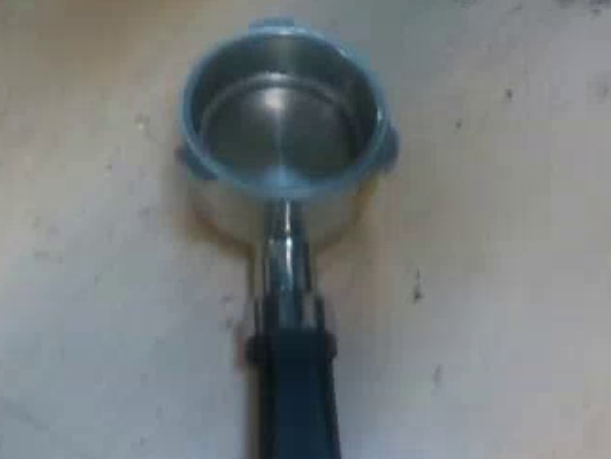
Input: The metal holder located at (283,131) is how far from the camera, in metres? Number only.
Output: 0.349
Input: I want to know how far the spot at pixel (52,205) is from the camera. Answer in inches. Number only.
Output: 13.5
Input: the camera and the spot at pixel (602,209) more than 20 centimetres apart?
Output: Yes
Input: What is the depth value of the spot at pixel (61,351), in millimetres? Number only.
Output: 324
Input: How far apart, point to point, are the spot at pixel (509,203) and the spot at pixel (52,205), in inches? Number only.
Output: 5.5
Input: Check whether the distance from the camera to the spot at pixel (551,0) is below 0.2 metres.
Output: No
